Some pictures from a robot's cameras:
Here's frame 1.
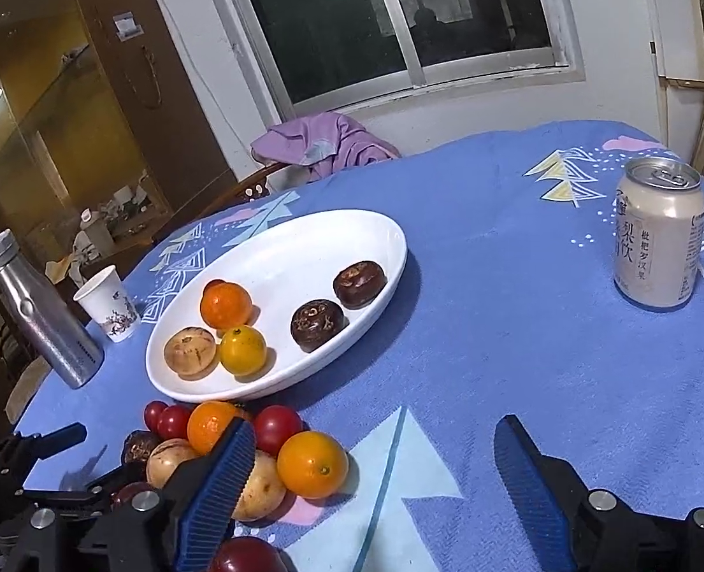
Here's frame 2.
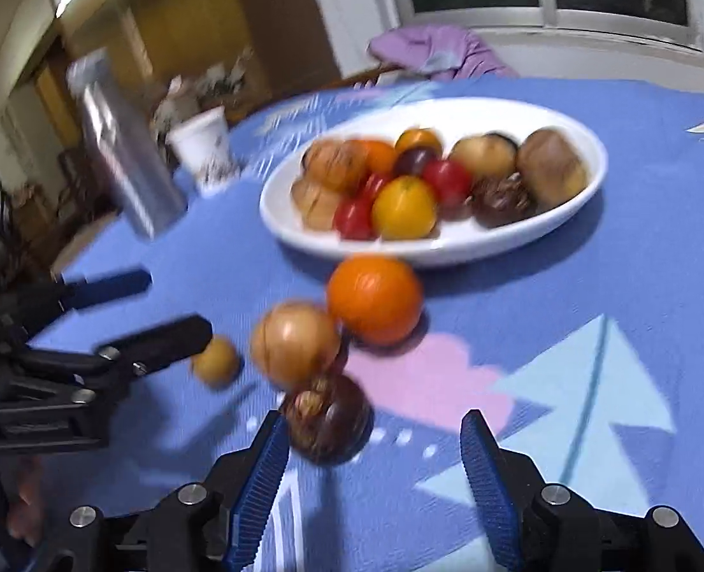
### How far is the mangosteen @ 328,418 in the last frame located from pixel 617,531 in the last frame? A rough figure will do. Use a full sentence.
The vector from the mangosteen @ 328,418 in the last frame to pixel 617,531 in the last frame has a length of 113 millimeters.

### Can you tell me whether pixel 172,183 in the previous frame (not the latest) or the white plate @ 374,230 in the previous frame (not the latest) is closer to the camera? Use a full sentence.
Of pixel 172,183 in the previous frame (not the latest) and the white plate @ 374,230 in the previous frame (not the latest), the one in front from the camera's view is the white plate @ 374,230 in the previous frame (not the latest).

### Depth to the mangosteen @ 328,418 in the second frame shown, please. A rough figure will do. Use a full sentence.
From the lens, the mangosteen @ 328,418 in the second frame shown is about 149 millimeters away.

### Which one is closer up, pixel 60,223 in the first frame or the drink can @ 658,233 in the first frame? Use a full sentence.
Between pixel 60,223 in the first frame and the drink can @ 658,233 in the first frame, the one closer to the camera is the drink can @ 658,233 in the first frame.

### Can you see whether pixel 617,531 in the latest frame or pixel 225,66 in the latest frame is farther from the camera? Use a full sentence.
Of pixel 617,531 in the latest frame and pixel 225,66 in the latest frame, the more distant from the viewpoint is pixel 225,66 in the latest frame.

